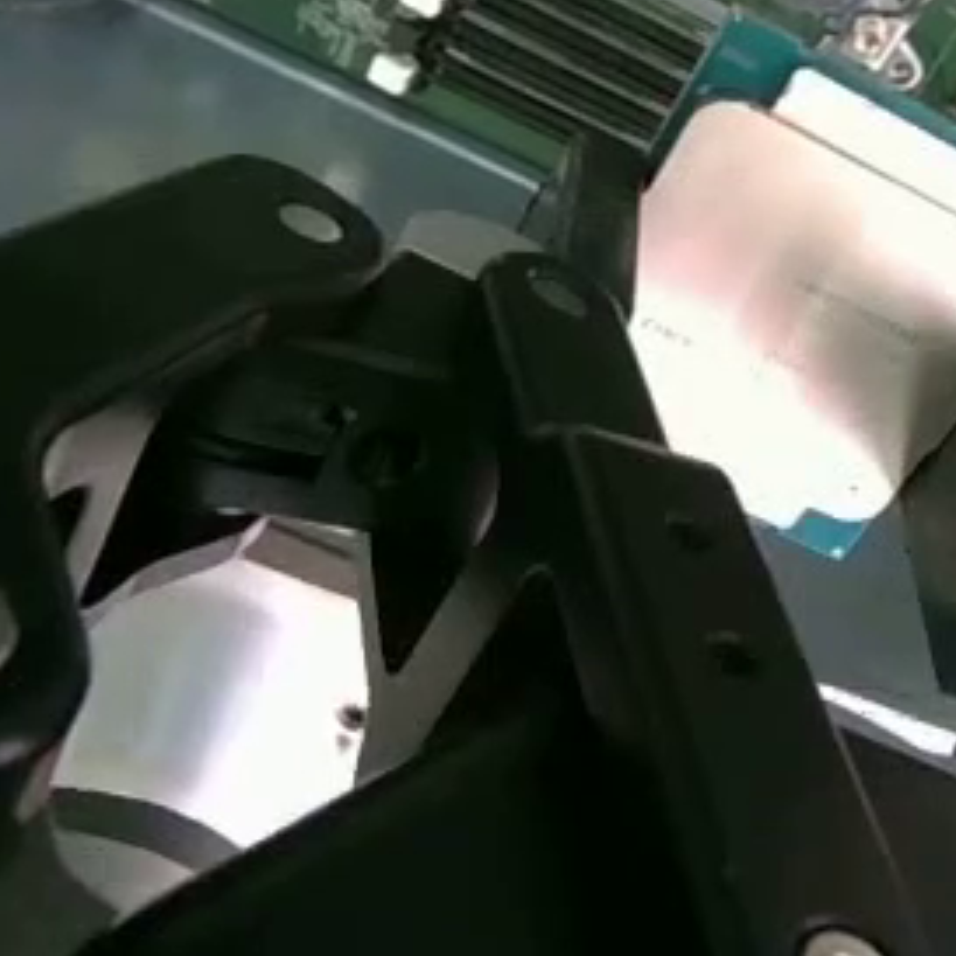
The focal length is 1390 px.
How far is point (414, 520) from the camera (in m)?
0.11
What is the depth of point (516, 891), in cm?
6.7
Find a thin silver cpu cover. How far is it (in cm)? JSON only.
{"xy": [828, 316], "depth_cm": 15.0}
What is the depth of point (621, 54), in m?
0.33
